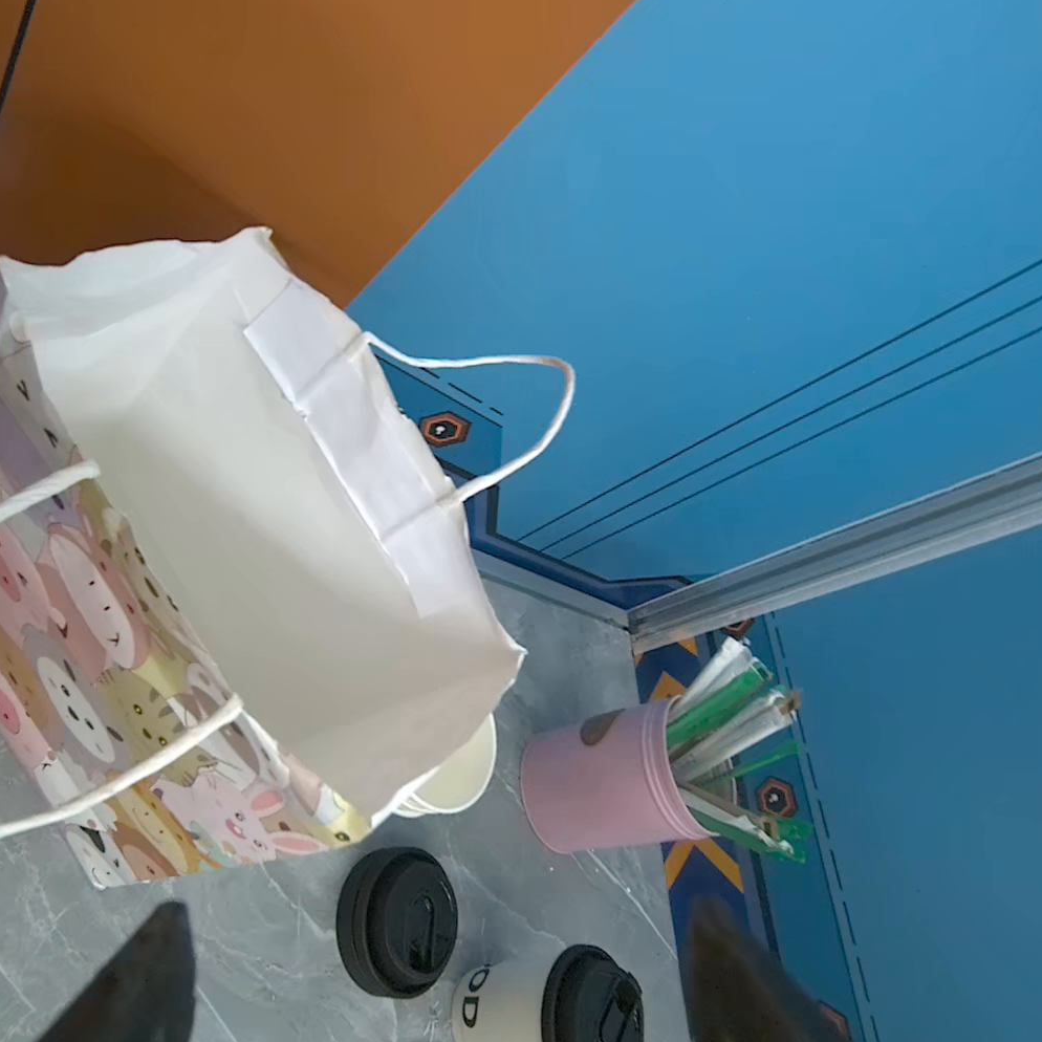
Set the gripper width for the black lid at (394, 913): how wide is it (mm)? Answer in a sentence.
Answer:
From the image, the width of the black lid at (394, 913) is estimated at 87 millimetres.
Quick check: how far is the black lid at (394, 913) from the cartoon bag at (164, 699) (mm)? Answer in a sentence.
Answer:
A straight line from the black lid at (394, 913) to the cartoon bag at (164, 699) would be 298 millimetres long.
